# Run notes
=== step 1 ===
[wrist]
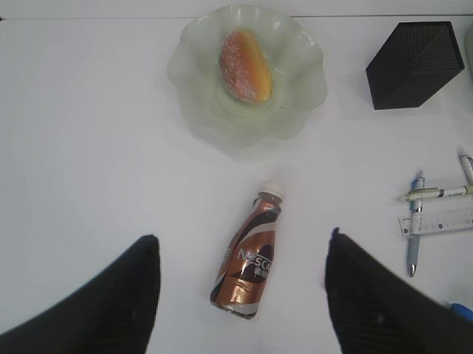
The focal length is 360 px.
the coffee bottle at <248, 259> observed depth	42.0 cm
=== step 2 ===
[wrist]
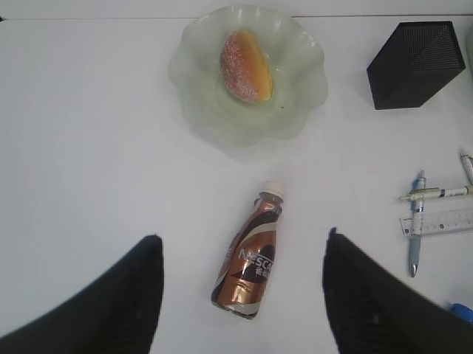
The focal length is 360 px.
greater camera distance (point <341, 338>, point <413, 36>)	point <413, 36>
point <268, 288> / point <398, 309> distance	41.1 cm
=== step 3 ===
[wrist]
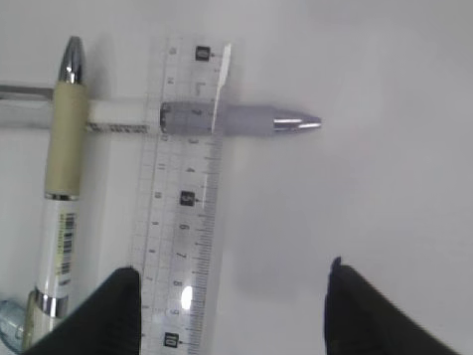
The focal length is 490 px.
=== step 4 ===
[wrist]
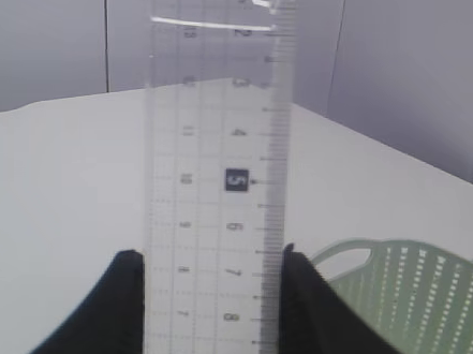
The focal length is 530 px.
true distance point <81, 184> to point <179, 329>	50.5 cm
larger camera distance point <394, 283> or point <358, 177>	point <358, 177>
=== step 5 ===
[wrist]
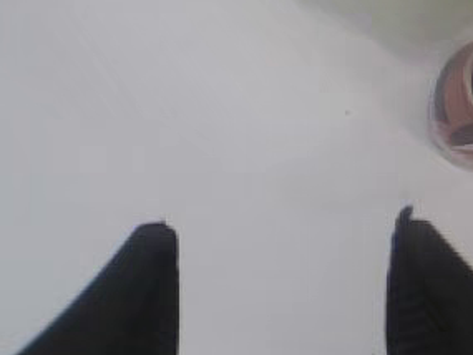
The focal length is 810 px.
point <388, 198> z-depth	43.4 cm
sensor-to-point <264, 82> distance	44.9 cm
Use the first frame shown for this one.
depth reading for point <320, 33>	58.9 cm
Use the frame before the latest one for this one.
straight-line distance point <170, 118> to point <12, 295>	37.1 cm
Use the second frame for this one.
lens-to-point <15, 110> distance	51.8 cm
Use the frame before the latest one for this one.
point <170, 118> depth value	10.6 cm
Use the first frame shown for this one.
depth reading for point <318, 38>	58.6 cm
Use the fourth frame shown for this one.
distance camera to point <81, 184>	59.0 cm
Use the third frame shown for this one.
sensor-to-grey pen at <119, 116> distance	17.3 cm
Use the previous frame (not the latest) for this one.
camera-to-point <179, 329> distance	11.3 cm
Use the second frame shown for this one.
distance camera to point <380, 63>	52.6 cm
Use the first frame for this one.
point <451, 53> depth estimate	46.8 cm
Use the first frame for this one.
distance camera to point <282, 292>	46.6 cm
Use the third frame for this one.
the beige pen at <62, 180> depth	16.3 cm
